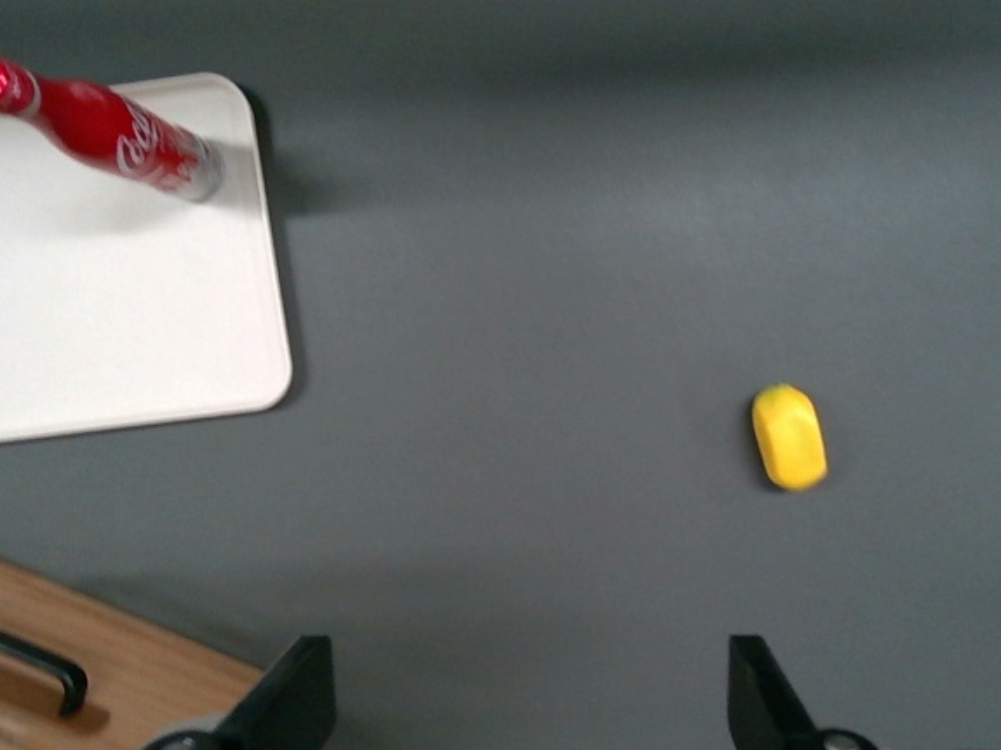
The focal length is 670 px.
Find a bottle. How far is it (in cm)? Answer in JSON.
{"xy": [98, 126], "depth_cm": 41.6}
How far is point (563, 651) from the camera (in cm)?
56.6
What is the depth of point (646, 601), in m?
0.56
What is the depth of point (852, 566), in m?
0.55
